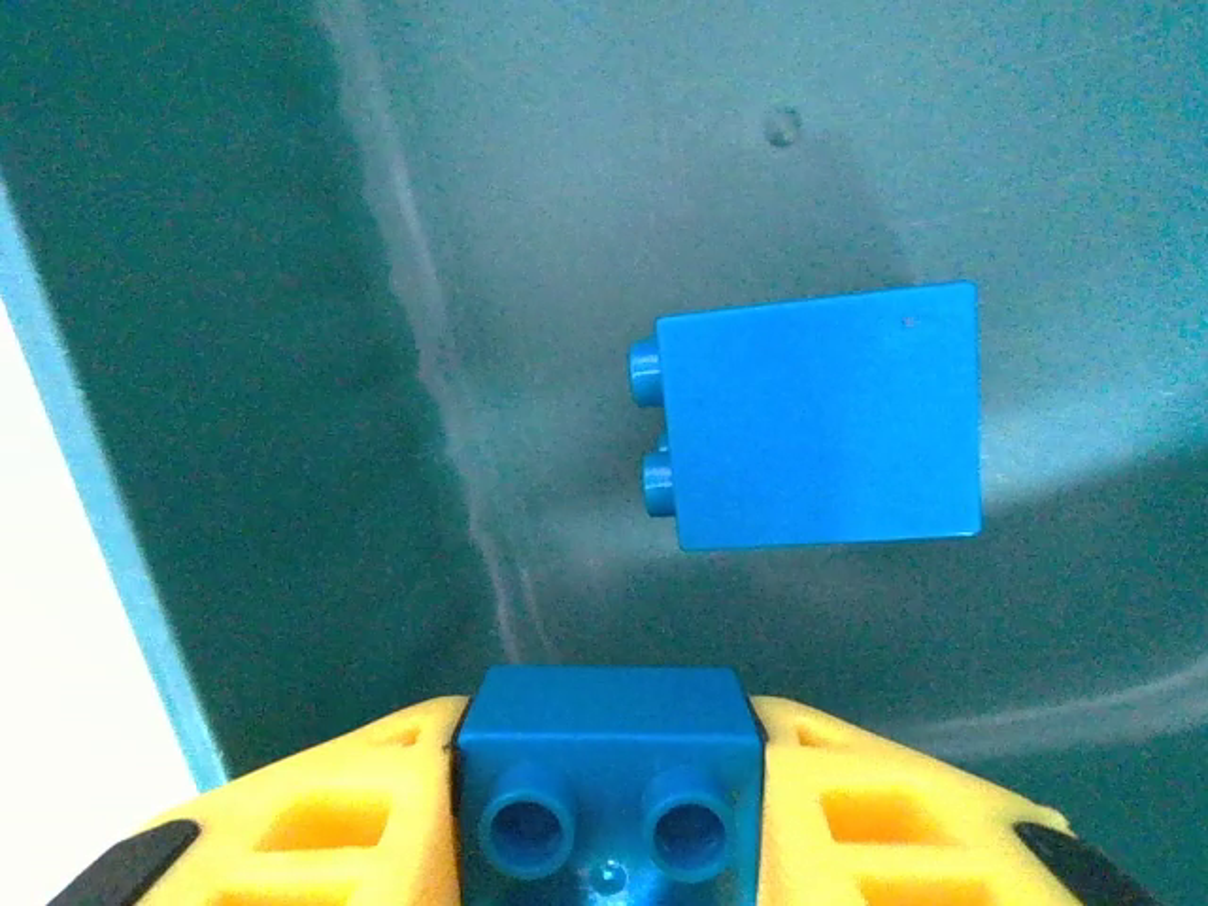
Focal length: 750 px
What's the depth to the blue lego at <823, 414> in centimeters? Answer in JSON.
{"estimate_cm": 9.3}
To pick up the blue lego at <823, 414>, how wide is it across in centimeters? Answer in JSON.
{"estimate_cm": 3.8}
